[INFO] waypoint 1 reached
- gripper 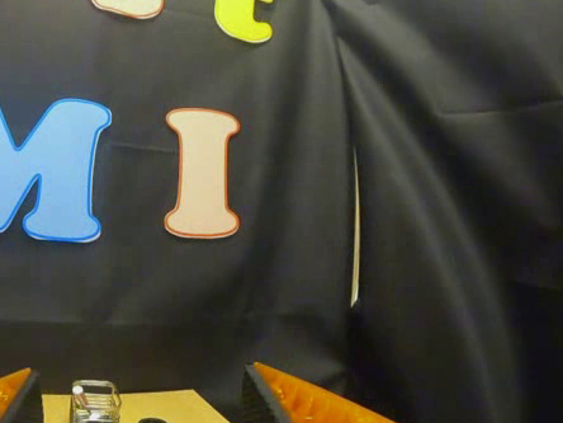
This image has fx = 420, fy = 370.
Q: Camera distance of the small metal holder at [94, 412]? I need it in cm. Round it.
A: The depth is 48 centimeters.
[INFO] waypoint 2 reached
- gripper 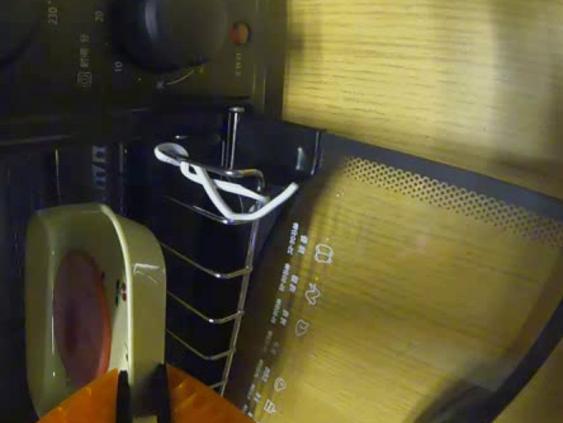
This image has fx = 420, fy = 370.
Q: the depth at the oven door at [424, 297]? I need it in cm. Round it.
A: 17 centimeters, roughly.
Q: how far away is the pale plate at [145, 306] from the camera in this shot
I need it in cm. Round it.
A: 13 centimeters, roughly.
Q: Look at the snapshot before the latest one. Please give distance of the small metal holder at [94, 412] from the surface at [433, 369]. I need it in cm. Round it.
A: Around 71 centimeters, point to point.
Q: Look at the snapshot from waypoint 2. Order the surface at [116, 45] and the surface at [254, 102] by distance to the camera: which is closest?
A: That's the surface at [116, 45].
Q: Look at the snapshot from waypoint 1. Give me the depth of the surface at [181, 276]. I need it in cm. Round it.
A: It's roughly 75 centimeters from the lens.
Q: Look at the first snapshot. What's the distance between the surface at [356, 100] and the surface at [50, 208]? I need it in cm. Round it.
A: They're about 78 centimeters apart.
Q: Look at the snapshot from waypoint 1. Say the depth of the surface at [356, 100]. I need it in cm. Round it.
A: 100 centimeters or so.
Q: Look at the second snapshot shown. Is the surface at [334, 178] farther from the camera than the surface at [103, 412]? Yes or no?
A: yes
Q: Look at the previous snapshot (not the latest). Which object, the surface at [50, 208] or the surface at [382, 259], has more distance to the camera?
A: The more distant is the surface at [382, 259].
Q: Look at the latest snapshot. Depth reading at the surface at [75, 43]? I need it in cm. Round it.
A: Roughly 9 centimeters from the viewpoint.
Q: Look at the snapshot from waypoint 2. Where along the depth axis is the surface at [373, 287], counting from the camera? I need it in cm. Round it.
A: 18 centimeters from the camera.
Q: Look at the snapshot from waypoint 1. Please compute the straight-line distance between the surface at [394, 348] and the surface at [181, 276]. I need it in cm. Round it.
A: 53 centimeters or so.
